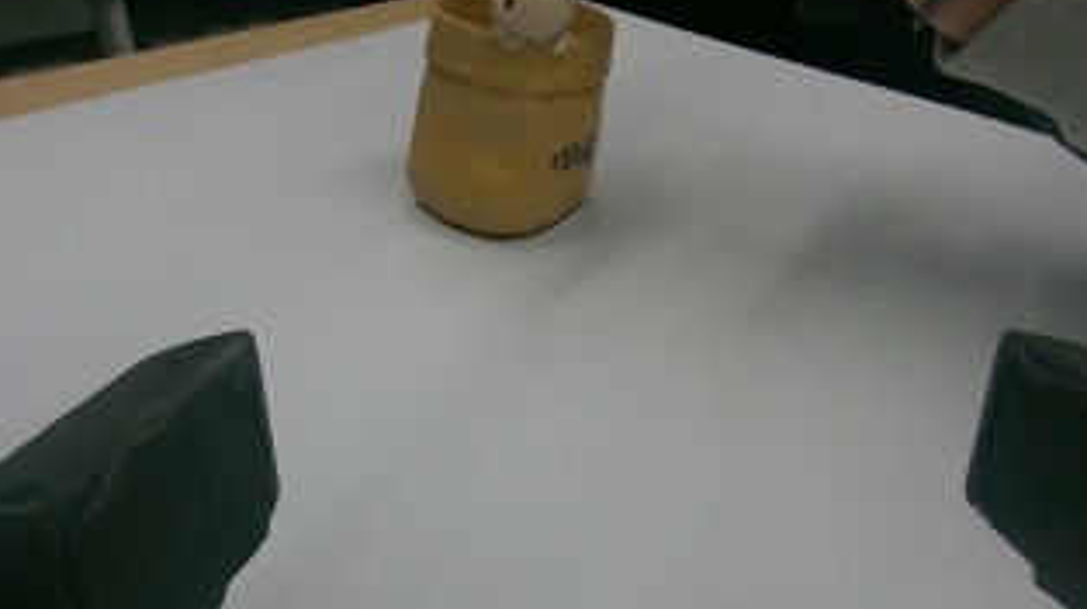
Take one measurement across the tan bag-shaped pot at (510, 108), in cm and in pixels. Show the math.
Actual size: about 6.9 cm
Edges: (421, 101), (595, 128)
Size in pixels = sqrt((595 - 421)^2 + (128 - 101)^2) = 176 px
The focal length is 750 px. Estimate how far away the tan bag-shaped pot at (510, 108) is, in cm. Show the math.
Depth = focal length * actual size / size in pixels = 750 * 6.9 / 176 = 29.4 cm
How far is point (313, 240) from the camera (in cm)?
29.7
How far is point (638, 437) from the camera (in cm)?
23.4
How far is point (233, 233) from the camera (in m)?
0.294
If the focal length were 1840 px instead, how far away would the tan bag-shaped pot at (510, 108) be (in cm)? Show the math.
Depth = focal length * actual size / size in pixels = 1840 * 6.9 / 176 = 72.1 cm
